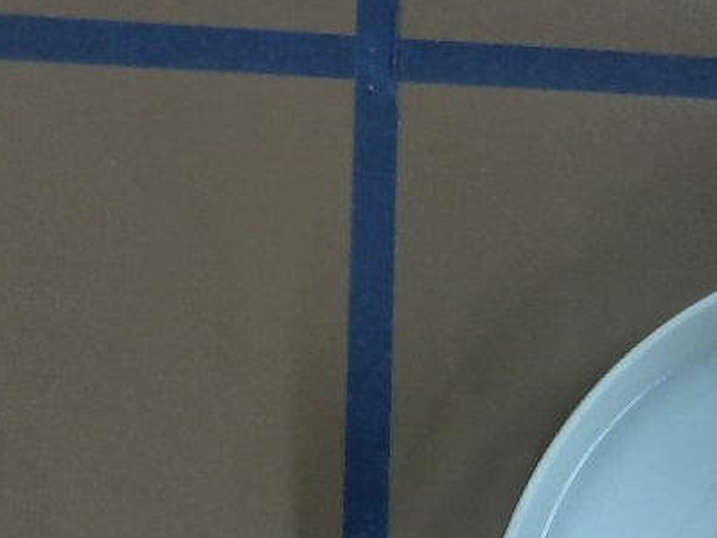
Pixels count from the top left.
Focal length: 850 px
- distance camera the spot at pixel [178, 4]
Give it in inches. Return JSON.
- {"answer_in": 8.0}
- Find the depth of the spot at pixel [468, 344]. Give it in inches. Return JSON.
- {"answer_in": 7.9}
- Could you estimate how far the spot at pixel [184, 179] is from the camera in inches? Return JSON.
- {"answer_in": 7.9}
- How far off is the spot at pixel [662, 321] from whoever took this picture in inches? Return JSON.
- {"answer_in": 8.1}
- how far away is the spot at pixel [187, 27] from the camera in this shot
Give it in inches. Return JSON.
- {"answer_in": 8.0}
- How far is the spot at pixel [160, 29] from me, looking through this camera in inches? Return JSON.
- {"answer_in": 8.0}
